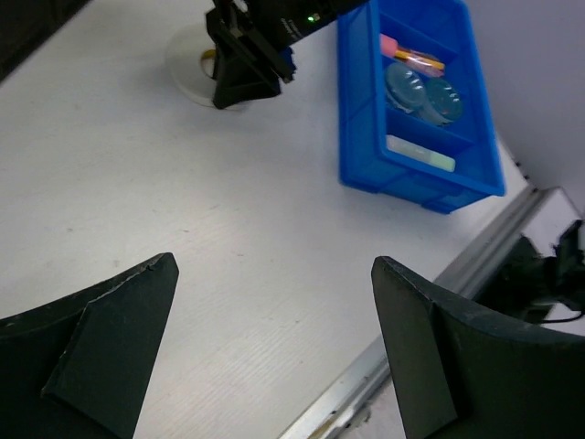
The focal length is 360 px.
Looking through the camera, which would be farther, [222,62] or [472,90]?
[472,90]

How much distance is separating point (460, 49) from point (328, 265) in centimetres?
41.3

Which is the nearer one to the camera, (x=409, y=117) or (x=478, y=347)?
(x=478, y=347)

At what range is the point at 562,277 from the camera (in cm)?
42.9

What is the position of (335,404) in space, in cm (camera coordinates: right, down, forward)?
(4.8, 17.8, 34.9)

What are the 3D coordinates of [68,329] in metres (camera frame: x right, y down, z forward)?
(-0.048, 0.024, 0.079)

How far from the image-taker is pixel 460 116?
1.546 feet

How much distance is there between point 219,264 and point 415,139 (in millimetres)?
313

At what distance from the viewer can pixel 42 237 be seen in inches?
11.11

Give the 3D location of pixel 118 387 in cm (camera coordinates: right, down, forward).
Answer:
(-4.8, 4.7, 10.2)

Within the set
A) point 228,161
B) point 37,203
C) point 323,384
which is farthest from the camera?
point 228,161

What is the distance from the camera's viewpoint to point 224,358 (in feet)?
1.036

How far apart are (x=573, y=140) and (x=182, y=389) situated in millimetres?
739

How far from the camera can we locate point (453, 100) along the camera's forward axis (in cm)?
47.3

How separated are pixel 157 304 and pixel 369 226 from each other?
0.345 metres

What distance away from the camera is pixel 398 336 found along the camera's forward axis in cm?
11.6

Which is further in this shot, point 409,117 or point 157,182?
point 409,117

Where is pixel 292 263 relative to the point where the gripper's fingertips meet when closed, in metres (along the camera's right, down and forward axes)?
(0.013, 0.026, 0.227)

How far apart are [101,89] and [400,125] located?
0.343 metres

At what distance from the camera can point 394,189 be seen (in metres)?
0.454

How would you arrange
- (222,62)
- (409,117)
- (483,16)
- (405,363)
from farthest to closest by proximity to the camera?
(483,16) → (409,117) → (222,62) → (405,363)

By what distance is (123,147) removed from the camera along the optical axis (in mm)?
335

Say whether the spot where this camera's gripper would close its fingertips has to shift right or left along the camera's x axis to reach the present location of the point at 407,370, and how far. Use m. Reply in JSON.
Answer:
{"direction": "right", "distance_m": 0.042}

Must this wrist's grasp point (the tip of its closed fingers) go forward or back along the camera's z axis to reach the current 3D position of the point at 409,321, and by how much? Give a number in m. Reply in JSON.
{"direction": "back", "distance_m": 0.044}

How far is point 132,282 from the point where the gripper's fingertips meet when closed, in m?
0.057

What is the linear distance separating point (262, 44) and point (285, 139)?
13.8cm

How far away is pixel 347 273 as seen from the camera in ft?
1.325
